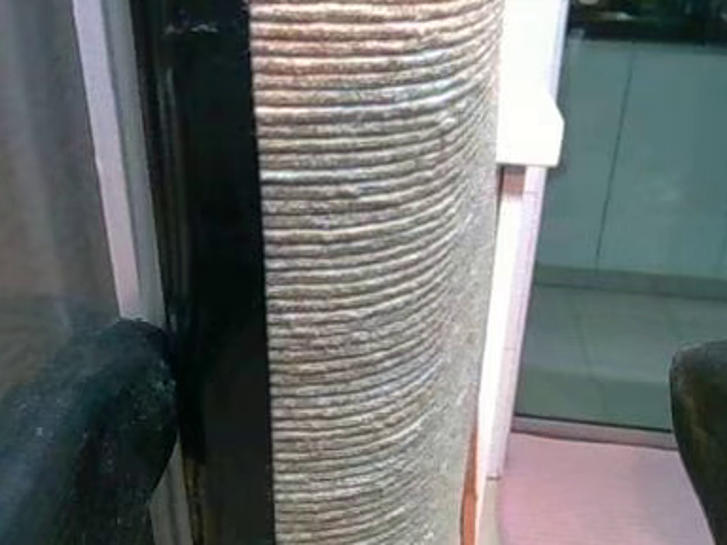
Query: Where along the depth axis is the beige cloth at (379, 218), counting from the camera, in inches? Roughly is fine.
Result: Close to 3 inches.
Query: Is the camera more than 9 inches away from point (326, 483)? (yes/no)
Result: no
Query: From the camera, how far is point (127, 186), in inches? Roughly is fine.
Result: It's about 3 inches away.
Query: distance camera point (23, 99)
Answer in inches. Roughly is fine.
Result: It's about 3 inches away.
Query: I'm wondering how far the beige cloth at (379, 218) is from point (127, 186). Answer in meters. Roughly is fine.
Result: Roughly 0.03 meters.
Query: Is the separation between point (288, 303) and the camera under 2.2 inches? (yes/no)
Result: no
